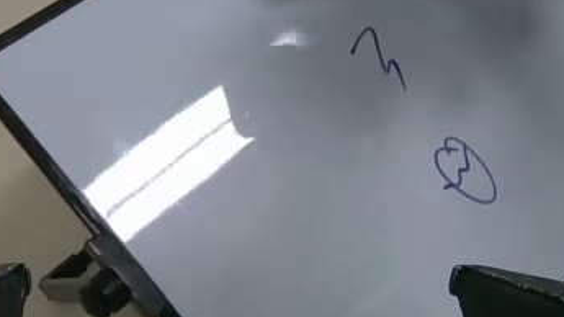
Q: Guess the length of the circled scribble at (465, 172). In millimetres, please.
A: Looks like 30 mm.
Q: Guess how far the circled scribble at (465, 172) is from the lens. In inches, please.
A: The depth is 9.6 in.
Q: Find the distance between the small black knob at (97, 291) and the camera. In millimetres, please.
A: That's 196 mm.
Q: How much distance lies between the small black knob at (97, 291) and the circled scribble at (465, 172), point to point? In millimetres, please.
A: 146 mm
